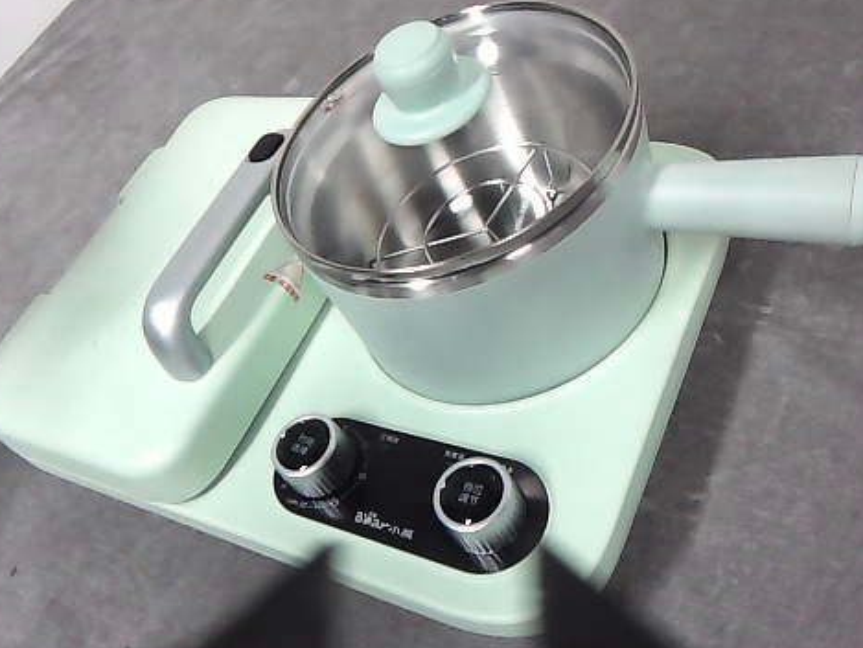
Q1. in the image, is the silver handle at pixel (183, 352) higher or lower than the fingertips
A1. Higher.

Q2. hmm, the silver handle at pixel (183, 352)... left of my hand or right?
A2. Left.

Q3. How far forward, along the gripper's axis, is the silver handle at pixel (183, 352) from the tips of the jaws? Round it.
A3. 25 cm.

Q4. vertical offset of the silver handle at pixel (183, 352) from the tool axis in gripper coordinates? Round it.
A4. Down by 6 cm.

